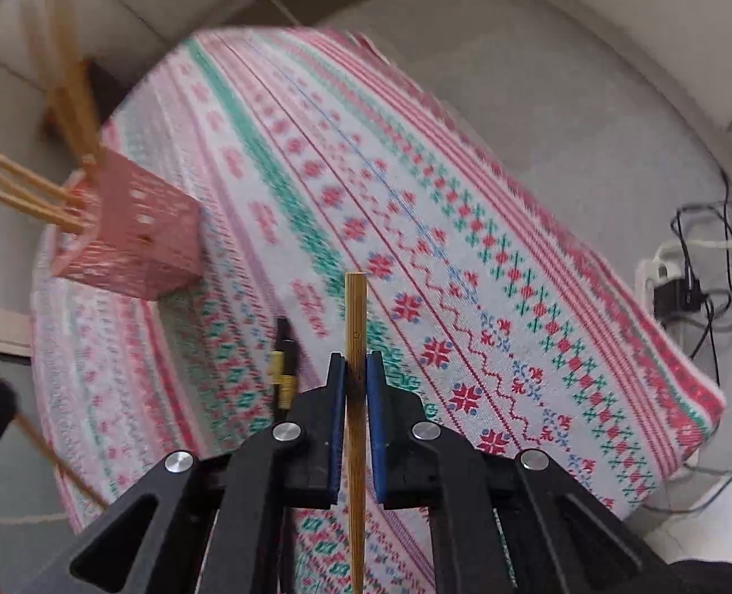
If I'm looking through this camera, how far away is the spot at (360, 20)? 23.4 inches
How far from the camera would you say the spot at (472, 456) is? 2.8 inches
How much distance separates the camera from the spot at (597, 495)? 5.1 inches
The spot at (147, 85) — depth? 13.1 inches
